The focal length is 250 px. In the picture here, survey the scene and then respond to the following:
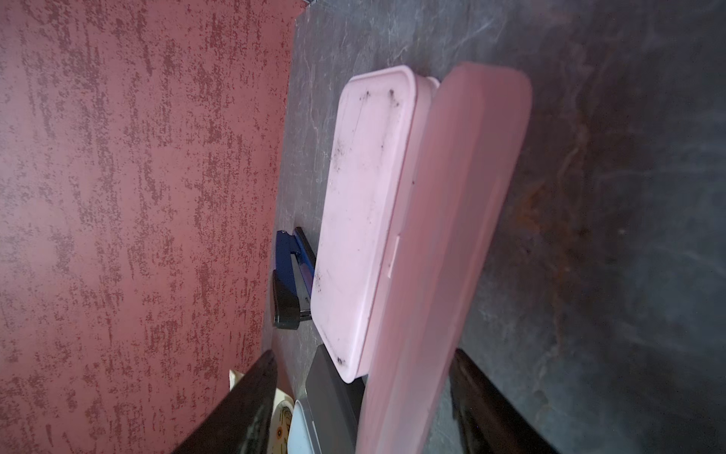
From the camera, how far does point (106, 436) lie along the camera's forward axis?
559 millimetres

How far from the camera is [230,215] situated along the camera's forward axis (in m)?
0.506

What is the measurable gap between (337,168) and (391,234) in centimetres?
7.4

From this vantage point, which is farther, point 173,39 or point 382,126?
point 173,39

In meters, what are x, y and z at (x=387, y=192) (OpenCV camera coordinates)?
(0.017, -0.016, 0.145)

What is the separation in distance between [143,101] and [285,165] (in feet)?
0.731

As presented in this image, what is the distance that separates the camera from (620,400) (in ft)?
0.269

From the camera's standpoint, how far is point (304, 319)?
0.857ft

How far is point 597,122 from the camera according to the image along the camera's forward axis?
3.46 inches

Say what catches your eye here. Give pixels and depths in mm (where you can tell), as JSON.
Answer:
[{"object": "pink pencil case", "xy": [452, 235]}, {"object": "paler pink case", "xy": [365, 197], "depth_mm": 163}]

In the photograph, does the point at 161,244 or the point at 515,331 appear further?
the point at 161,244

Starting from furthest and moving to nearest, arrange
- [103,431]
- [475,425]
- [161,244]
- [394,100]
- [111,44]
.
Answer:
[103,431] → [161,244] → [111,44] → [394,100] → [475,425]

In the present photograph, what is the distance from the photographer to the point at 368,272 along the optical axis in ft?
0.526

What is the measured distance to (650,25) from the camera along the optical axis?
0.077 m

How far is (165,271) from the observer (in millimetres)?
488

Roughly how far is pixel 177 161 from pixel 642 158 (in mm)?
537

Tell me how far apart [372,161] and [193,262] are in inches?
19.65

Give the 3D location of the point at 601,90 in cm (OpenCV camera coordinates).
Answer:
(8.3, -4.2, 8.7)
